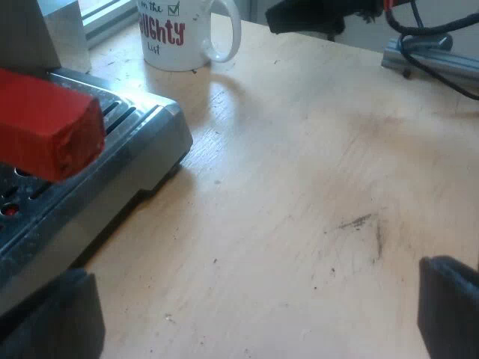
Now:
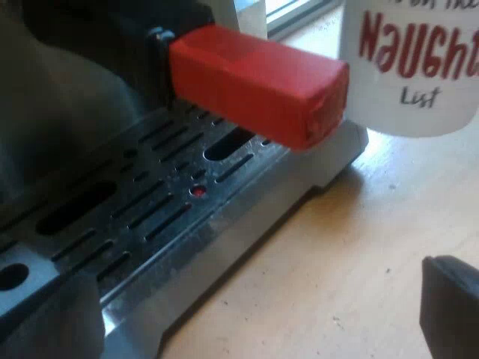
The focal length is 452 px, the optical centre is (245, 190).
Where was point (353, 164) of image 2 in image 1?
[181, 164]
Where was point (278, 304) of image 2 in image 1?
[111, 312]
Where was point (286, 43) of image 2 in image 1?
[109, 43]
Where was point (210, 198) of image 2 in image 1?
[24, 217]
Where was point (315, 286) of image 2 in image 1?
[148, 287]
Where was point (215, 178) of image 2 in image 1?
[30, 194]
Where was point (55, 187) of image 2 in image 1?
out of view
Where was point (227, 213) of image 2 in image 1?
[45, 230]
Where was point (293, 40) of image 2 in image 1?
[116, 40]
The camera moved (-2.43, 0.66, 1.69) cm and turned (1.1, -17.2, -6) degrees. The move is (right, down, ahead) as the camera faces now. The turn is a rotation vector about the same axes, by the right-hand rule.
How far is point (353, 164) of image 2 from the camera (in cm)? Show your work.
Match in image 1: (181, 164)
Lens distortion: small
Without the rotation = (181, 164) rotated by (-1.1, 17.2, 6) degrees = (320, 173)
Disparity in x = 320 − 353 = -33 px
Pixels from centre = 320 − 245 = 75 px
Depth = (focal length × move right − pixels from centre × move ahead) / disparity = (452 × (-2.43) − 75 × 1.69) / (-33) = (-1098.36 − 126.75) / (-33) = -1225.11 / (-33) = 37.1 cm
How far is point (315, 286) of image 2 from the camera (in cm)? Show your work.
Match in image 1: (148, 287)
Lens distortion: small
Without the rotation = (148, 287) rotated by (-1.1, 17.2, 6) degrees = (275, 291)
Disparity in x = 275 − 315 = -40 px
Pixels from centre = 275 − 245 = 30 px
Depth = (focal length × move right − pixels from centre × move ahead) / disparity = (452 × (-2.43) − 30 × 1.69) / (-40) = (-1098.36 − 50.7) / (-40) = -1149.06 / (-40) = 28.7 cm
